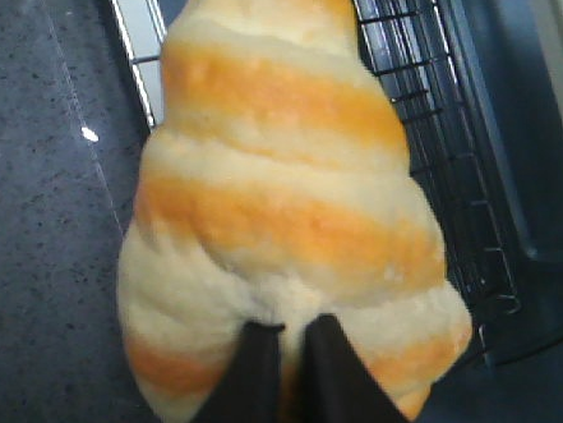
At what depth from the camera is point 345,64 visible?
0.130 metres

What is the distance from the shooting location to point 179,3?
10.25 inches

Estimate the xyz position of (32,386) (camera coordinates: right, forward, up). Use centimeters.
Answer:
(-9.8, 25.2, -6.9)

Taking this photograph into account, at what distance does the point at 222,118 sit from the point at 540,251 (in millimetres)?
338

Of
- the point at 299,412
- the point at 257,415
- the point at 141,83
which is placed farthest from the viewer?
the point at 141,83

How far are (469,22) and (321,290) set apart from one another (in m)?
0.308

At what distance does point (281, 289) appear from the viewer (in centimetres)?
11.3

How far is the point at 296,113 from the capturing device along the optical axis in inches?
4.71

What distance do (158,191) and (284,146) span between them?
2.6cm

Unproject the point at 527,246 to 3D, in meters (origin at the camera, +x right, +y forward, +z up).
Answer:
(0.160, 0.404, -0.022)

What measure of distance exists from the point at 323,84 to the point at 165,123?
3.4cm

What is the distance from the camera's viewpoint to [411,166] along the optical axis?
0.354 metres

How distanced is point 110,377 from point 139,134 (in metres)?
0.109

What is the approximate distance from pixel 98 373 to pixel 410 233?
0.609ft

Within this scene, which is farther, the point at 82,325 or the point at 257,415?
the point at 82,325

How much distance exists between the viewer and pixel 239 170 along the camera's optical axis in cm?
11.6

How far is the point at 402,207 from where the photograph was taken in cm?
12.9

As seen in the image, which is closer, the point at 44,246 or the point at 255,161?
the point at 255,161

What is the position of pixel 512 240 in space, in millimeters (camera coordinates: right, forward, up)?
(147, 395, -19)

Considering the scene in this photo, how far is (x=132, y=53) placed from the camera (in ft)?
0.813

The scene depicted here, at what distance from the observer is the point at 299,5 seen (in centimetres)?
13.2

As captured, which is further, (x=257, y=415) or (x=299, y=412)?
(x=299, y=412)

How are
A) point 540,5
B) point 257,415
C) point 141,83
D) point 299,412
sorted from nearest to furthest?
1. point 257,415
2. point 299,412
3. point 540,5
4. point 141,83
